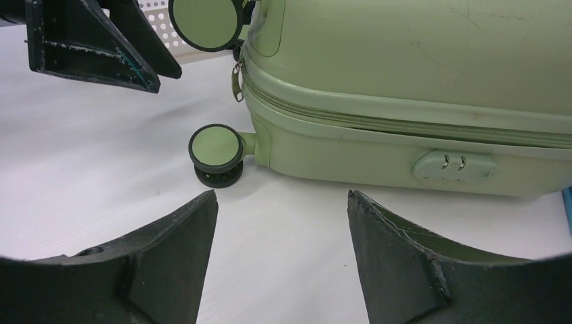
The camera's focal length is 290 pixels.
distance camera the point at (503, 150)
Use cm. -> From where the picture was taken, the point at (503, 150) is about 25.9 centimetres away.
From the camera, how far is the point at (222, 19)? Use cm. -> The point at (222, 19) sits 21.3 centimetres from the camera.
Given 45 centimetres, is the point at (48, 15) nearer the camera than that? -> Yes
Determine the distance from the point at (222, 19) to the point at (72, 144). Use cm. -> The direct distance between the point at (222, 19) and the point at (72, 144) works out to 25.7 centimetres.
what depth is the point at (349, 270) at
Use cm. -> In camera coordinates, the point at (349, 270) has a depth of 27.4 centimetres.
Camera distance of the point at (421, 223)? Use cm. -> Looking through the camera, the point at (421, 223) is about 32.1 centimetres away.
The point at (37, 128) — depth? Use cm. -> The estimated depth of the point at (37, 128) from the camera is 35.3 centimetres.
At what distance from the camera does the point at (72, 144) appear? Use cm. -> Measured from the camera, the point at (72, 144) is 34.3 centimetres away.
